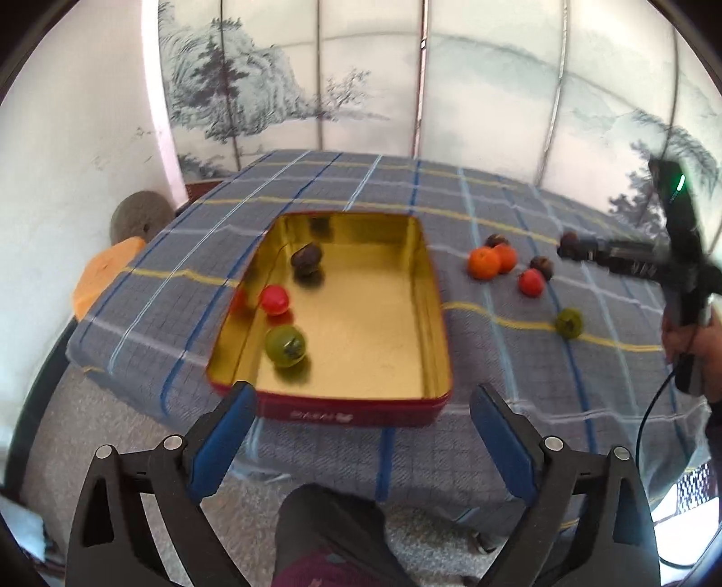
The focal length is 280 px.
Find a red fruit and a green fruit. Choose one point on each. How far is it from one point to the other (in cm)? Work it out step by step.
Red fruit: pixel (274, 299), depth ≈ 25.7 cm
Green fruit: pixel (568, 323), depth ≈ 24.3 cm
Difference in the image plane ≈ 31.1 cm
Depth difference = 25.7 - 24.3 = 1.4 cm
Straight-line distance = √(difference in the image plane² + depth difference²) = √(31.1² + 1.4²) = 31.1 cm
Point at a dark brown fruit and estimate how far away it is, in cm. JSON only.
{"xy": [307, 258], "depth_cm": 30.1}
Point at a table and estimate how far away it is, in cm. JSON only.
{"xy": [343, 189], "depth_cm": 48.7}
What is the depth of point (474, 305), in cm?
28.0
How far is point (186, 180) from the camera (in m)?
1.395
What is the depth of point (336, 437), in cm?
19.4
